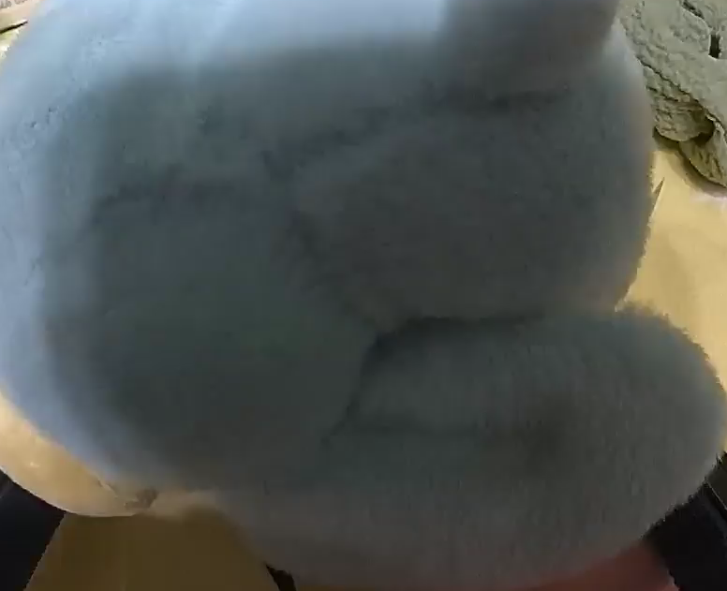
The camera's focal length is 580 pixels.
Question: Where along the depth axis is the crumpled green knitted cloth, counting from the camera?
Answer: Roughly 11.7cm

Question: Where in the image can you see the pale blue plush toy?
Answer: (304, 167)

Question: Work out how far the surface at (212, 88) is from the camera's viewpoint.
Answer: Roughly 5.1cm

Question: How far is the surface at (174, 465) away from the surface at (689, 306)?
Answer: Roughly 11.2cm

